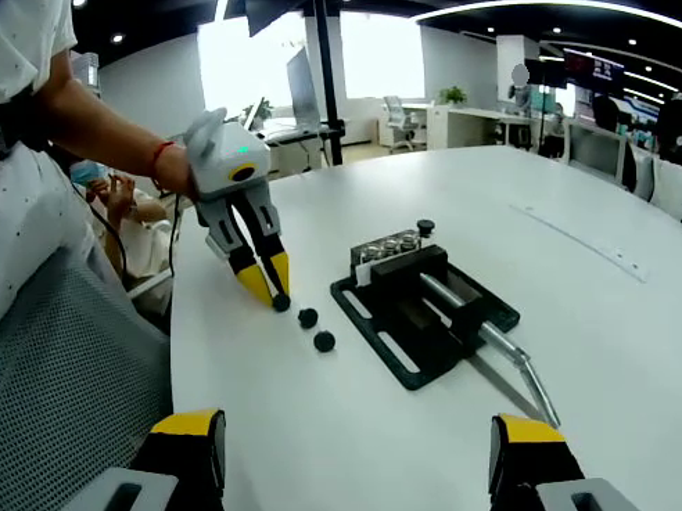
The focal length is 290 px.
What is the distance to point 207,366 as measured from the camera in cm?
23.6

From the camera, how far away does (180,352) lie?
251 mm

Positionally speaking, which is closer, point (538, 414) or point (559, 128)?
point (538, 414)

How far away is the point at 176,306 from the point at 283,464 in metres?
0.239

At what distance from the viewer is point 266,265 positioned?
12.07 inches

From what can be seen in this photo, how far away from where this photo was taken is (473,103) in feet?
15.743

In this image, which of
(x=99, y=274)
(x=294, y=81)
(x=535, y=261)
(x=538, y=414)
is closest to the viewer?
(x=538, y=414)

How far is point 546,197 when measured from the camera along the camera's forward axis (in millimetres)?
517

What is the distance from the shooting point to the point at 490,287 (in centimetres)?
29.1

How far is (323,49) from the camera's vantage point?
0.808 meters

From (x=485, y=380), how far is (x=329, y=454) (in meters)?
0.132

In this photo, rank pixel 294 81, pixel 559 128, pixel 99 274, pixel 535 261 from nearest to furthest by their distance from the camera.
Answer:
pixel 99 274 < pixel 535 261 < pixel 294 81 < pixel 559 128

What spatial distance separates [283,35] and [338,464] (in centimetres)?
491.2

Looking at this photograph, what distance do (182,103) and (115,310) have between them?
4.408 m

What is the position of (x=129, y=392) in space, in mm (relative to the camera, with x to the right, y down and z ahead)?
(-192, 118, 192)

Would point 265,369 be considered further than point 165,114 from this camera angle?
No

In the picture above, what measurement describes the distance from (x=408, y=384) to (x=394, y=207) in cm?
35.3

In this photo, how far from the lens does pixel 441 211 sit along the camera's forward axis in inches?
18.59

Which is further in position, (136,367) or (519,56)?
(519,56)

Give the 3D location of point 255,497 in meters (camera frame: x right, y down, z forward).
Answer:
(-0.056, 0.153, 0.134)

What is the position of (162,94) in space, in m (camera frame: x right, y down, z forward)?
(-2.572, -2.375, 3.221)

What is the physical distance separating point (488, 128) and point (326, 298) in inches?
171.74

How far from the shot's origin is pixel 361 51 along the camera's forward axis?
4000 millimetres
